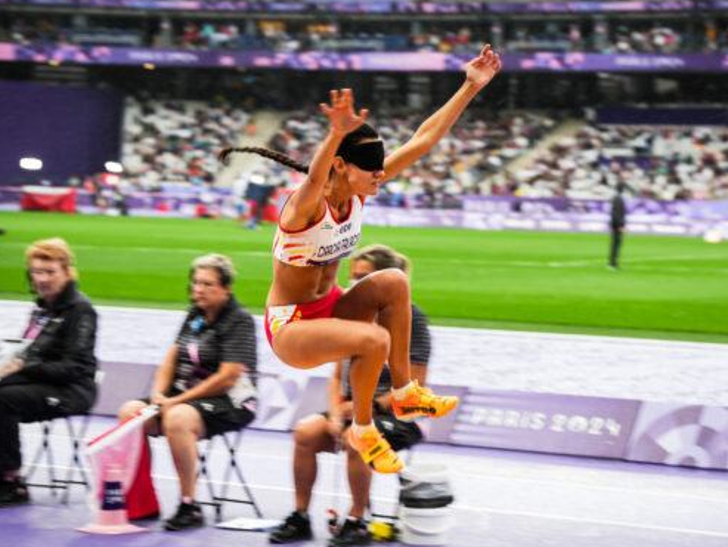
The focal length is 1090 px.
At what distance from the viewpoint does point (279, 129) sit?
44.5 m

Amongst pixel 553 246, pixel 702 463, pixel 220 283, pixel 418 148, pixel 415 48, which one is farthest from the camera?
pixel 415 48

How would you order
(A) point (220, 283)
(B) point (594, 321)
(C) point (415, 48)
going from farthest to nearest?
(C) point (415, 48)
(B) point (594, 321)
(A) point (220, 283)

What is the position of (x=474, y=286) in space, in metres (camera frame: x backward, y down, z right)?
(-18.09, 0.21, 1.84)

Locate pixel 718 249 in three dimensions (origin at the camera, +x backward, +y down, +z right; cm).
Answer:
(-2588, -59, 851)

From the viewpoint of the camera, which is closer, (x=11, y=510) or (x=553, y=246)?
(x=11, y=510)

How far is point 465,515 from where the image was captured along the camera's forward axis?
6.60m

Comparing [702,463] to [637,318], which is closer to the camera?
[702,463]

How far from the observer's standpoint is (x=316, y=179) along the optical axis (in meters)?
4.25

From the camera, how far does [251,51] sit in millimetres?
43862

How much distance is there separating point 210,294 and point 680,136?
36.0 meters

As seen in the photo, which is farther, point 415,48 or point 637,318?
point 415,48

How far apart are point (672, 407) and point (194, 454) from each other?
3830mm

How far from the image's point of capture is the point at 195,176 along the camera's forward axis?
42.8 meters

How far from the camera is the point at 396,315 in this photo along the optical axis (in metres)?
4.91

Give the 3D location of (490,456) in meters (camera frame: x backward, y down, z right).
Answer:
(-8.50, 1.43, 1.00)

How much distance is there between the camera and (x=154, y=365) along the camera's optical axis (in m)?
9.42

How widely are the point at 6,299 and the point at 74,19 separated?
33.8 meters

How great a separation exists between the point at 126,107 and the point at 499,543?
42543mm

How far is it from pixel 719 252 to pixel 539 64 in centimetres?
1724

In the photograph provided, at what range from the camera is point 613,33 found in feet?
139

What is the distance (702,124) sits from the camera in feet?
132

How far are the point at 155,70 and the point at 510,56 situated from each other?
15.6m
